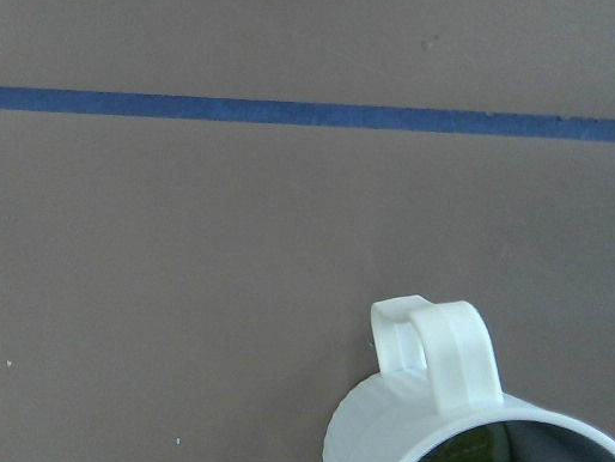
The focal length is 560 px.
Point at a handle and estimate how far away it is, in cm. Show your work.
Pixel: (443, 338)
Edges: (426, 301), (446, 411)
Apparent size = √((446 - 426)² + (411 - 301)²) = 112 px
Real size ≈ 3.1 cm
Depth = focal length · real size / apparent size = 560 · 3.1 / 112 = 15.5 cm
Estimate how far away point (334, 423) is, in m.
0.22
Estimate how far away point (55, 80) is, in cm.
23.9
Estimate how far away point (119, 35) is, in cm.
24.0
